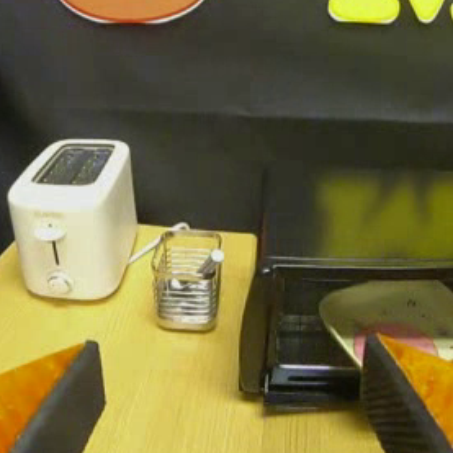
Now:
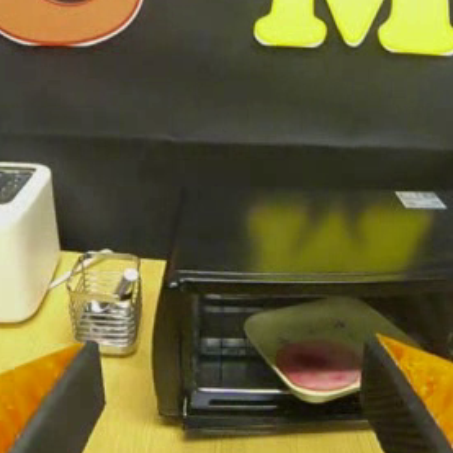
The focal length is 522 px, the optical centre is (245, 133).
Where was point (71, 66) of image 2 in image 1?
[145, 42]
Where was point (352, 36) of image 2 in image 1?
[425, 13]
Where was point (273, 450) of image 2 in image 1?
[348, 426]
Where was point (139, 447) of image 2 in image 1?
[221, 422]
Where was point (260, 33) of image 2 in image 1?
[334, 9]
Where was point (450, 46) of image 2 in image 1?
out of view
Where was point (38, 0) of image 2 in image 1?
out of view
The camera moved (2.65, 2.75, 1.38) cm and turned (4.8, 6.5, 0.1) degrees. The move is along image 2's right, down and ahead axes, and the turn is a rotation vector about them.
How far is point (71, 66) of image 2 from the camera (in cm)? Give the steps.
Match in image 1: (145, 42)
Lens distortion: too large to triangulate
Depth by eye ≈ 81.1 cm
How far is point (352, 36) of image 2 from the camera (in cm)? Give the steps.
Match in image 1: (425, 13)
Lens distortion: too large to triangulate
Depth by eye ≈ 85.7 cm
